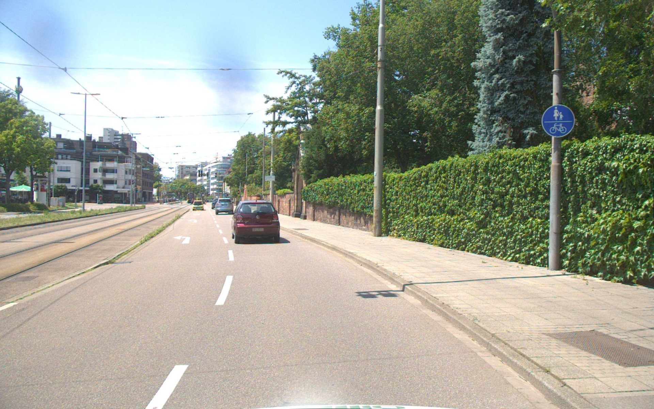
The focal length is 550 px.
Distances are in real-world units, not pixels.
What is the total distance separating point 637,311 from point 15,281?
10.6 m

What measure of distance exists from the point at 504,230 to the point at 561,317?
638 centimetres

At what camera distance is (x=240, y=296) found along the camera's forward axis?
28.9 ft

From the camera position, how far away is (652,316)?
6.68m

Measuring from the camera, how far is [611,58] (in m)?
10.6

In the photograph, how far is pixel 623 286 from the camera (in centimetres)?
882

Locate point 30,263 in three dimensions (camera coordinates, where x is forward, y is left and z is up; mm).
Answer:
(13515, 7407, -1467)

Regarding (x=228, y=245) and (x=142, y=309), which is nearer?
(x=142, y=309)

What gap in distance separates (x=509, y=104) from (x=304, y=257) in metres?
7.17

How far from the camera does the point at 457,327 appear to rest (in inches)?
260

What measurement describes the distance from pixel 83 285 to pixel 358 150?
22.9m

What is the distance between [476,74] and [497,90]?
4.16ft

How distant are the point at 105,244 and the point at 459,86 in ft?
65.0

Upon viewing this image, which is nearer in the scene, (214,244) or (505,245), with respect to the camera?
(505,245)

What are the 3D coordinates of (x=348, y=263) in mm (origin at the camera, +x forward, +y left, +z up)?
(13095, -387, -1424)

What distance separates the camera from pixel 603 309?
719 cm

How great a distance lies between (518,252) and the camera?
12317mm

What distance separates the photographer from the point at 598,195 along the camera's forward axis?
9786 millimetres

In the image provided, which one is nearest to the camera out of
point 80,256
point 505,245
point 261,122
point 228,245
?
point 505,245

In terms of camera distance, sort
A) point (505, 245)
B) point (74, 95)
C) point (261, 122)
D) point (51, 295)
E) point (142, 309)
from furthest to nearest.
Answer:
point (74, 95), point (261, 122), point (505, 245), point (51, 295), point (142, 309)

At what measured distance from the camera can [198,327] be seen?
6.71 m

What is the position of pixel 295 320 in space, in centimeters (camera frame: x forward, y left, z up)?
(709, 48, -147)

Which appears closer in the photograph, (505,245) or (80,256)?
(505,245)
